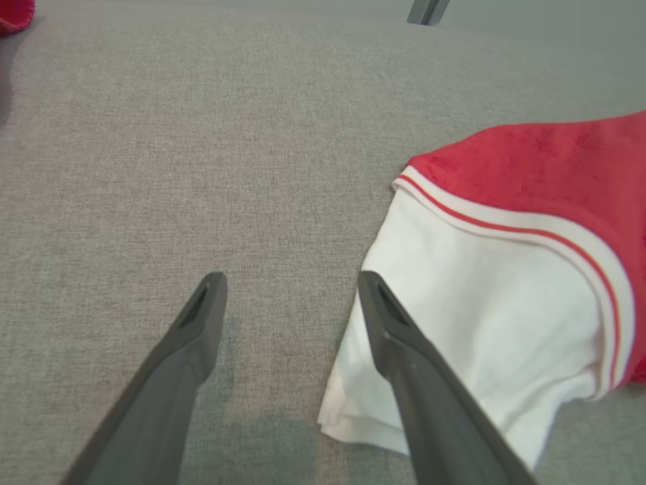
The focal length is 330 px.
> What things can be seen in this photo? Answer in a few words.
Cloth garment, gripper fingers, grey fabric surface, small dark object, bit of red material
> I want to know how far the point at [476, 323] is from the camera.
About 5.2 inches.
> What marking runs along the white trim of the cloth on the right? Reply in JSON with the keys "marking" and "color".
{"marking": "thin stripe", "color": "red"}
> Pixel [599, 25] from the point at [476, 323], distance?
Around 31.8 inches, point to point.
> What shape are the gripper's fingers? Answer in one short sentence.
They are long and narrow with rounded tips.
